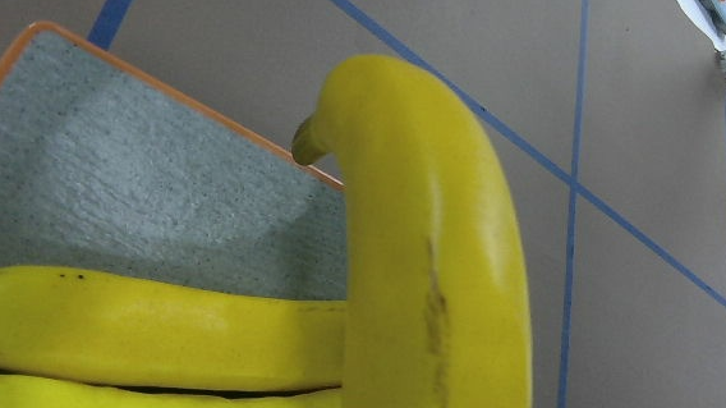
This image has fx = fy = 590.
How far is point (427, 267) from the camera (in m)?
0.12
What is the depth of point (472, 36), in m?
0.48
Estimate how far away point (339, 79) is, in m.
0.16
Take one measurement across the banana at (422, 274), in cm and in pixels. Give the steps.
Actual size ≈ 3.8 cm
Endpoints: (348, 283), (523, 262)
Size in pixels = √((523 - 348)² + (283 - 262)²) = 176 px
